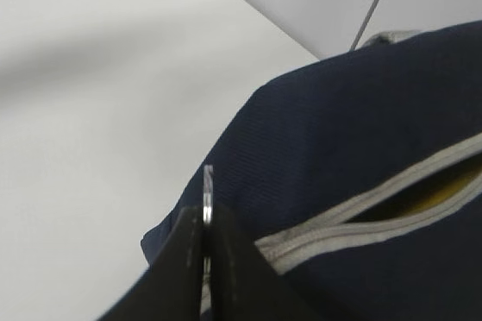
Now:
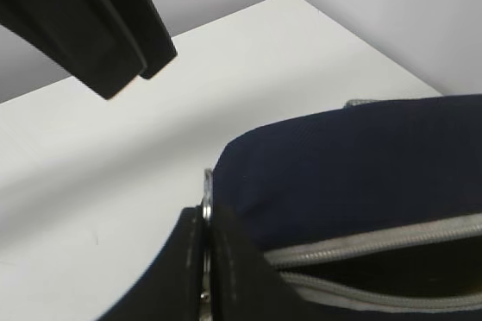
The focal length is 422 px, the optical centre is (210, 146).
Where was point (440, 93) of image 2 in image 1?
[309, 49]
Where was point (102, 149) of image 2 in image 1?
out of view
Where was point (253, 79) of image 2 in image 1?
[133, 18]
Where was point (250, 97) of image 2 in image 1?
[132, 36]
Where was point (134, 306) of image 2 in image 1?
on the gripper
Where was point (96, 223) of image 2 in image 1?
out of view
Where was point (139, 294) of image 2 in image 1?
on the gripper
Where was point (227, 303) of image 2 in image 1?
on the gripper
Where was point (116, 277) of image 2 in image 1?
out of view
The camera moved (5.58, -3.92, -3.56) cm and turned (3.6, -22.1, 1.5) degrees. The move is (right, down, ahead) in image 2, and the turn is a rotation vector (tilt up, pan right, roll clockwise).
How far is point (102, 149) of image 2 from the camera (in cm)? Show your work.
In image 1: out of view, so can't triangulate
Estimated depth ≈ 55.1 cm
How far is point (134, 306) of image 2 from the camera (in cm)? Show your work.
In image 1: it moves with the camera, so can't triangulate
Estimated depth ≈ 7.2 cm
